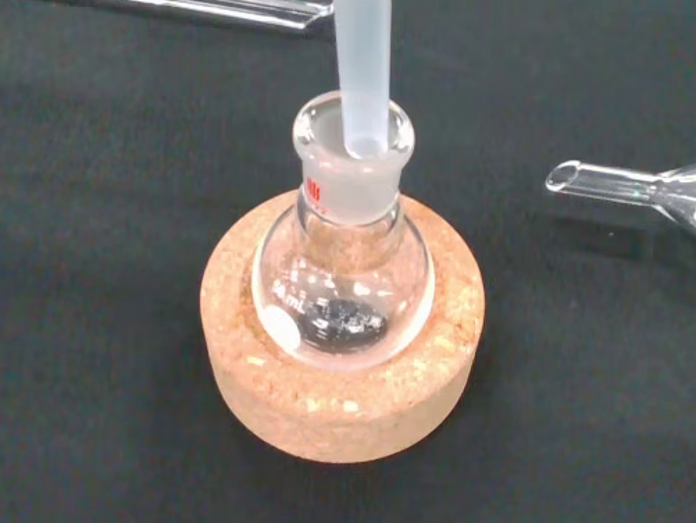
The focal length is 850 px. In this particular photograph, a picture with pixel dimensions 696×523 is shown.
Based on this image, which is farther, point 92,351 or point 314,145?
point 92,351

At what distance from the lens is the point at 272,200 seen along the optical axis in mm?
254

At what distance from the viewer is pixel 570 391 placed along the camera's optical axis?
9.93 inches

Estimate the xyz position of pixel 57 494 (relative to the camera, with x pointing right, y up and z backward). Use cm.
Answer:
(-7.6, -6.1, -23.0)

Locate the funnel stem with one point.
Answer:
(361, 59)

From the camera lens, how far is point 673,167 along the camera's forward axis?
0.308m

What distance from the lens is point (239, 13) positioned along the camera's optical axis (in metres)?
0.350

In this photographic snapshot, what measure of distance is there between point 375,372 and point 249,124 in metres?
0.131

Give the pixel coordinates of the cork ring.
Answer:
[345,370]

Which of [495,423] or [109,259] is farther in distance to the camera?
[109,259]

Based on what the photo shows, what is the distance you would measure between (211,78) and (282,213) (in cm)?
10.1

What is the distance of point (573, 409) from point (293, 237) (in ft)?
0.329

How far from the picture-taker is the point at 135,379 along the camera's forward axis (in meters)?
0.251

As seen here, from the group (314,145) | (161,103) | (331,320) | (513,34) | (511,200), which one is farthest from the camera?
(513,34)

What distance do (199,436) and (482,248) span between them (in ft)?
0.362

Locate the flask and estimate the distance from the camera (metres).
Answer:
[341, 271], 0.210 metres

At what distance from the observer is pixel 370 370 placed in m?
0.220

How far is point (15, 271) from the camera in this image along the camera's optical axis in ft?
0.894

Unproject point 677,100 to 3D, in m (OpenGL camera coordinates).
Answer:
(0.130, 0.063, -0.330)

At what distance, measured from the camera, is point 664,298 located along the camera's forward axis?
0.274m
